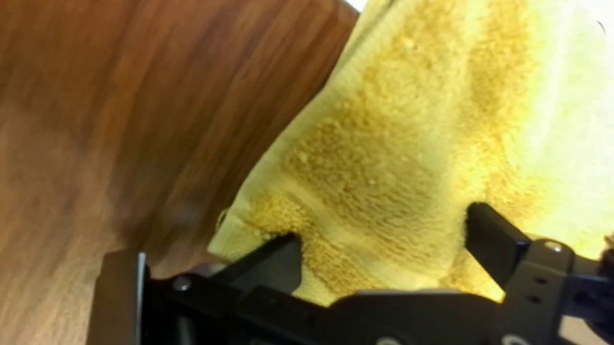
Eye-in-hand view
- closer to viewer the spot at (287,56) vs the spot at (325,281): The spot at (287,56)
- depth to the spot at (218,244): 5.3 inches
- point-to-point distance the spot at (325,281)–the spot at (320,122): 2.6 inches
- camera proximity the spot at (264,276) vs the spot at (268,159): The spot at (264,276)
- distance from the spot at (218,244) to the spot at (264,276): 1.9 inches
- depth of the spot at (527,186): 6.1 inches
